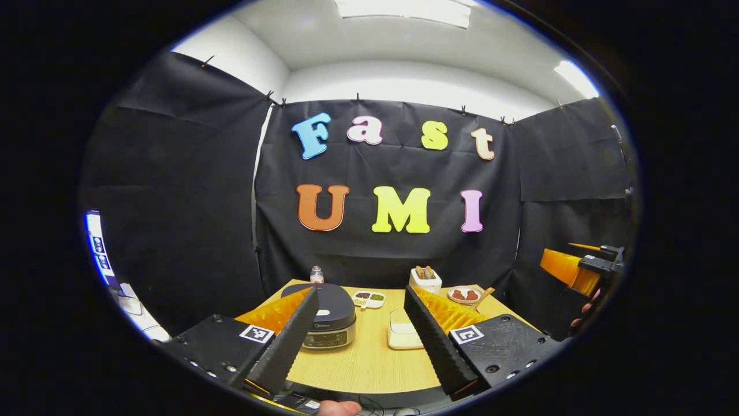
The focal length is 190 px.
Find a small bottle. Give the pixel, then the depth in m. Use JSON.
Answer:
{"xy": [316, 275], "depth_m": 0.718}

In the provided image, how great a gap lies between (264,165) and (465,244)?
1339 mm

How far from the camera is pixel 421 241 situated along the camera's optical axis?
1.005 metres

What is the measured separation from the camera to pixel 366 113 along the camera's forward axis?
3.436 ft

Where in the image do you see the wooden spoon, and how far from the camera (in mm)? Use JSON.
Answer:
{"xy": [485, 293], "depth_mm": 463}

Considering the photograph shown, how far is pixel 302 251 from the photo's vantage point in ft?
3.223

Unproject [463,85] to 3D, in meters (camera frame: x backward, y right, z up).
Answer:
(-1.178, 0.902, 1.342)

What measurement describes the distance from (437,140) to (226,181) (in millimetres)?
1243

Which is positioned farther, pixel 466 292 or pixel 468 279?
pixel 468 279

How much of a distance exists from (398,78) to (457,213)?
1408 millimetres

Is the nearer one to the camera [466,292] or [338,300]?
[338,300]

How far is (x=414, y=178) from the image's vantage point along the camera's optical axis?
1.027 metres

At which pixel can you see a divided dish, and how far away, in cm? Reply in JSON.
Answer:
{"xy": [369, 297], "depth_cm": 76.2}

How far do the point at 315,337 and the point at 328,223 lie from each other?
0.737 meters

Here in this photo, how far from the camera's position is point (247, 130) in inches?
31.79

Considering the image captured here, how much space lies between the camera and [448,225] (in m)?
1.004

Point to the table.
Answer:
(369, 364)

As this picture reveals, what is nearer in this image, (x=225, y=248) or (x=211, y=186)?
(x=211, y=186)

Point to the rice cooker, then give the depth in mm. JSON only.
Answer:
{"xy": [324, 315], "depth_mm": 369}

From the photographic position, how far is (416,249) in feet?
3.279

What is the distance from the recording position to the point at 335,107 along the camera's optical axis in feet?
3.406

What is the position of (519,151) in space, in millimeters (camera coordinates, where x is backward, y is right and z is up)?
(-915, 1070, 474)
